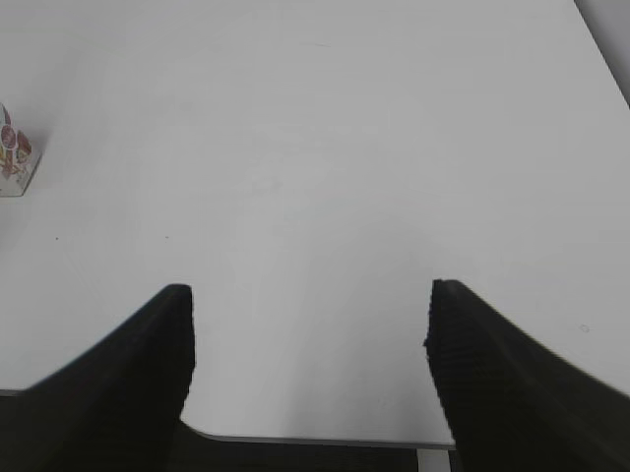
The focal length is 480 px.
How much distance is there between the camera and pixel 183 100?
49.9 cm

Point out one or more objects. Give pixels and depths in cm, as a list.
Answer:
- bottle (13, 156): 40.1 cm

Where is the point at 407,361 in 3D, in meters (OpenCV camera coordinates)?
(0.063, 0.100, 0.338)

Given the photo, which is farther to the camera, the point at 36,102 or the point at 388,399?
the point at 36,102

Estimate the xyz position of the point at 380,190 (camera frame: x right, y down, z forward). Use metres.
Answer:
(0.056, -0.025, 0.429)

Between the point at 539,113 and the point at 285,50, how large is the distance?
0.913ft

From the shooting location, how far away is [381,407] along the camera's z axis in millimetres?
320

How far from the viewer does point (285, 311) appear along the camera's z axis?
36.1 cm

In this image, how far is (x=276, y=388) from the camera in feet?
1.074

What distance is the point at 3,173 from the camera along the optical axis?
39.1 centimetres

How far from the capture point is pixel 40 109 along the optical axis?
1.614 feet

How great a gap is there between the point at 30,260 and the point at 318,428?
0.859ft

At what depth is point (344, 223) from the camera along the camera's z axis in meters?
0.408

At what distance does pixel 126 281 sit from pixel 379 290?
19.6 cm

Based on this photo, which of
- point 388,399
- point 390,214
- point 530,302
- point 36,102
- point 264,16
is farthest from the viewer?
point 264,16

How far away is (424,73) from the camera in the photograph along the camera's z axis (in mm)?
522

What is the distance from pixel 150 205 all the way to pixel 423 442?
11.20 inches

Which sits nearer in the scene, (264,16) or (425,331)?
(425,331)
